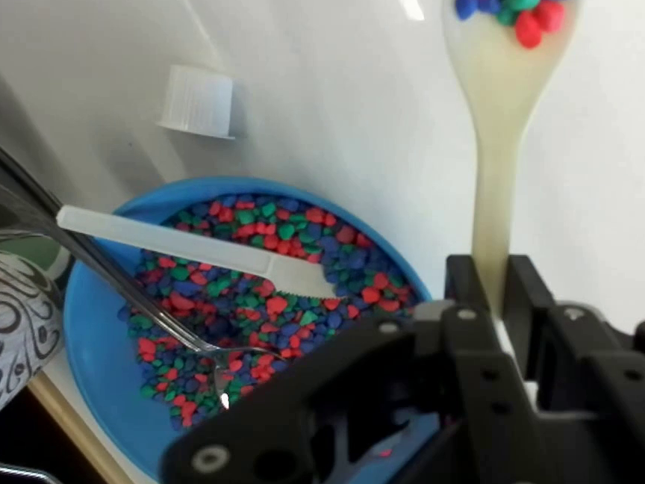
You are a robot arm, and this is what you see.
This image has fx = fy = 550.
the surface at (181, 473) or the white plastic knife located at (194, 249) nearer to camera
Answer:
The surface at (181, 473)
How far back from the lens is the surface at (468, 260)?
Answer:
Approx. 0.157 meters
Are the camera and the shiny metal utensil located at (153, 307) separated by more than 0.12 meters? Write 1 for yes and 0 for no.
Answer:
1
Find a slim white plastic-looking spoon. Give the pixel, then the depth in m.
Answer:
(496, 147), 0.142 meters
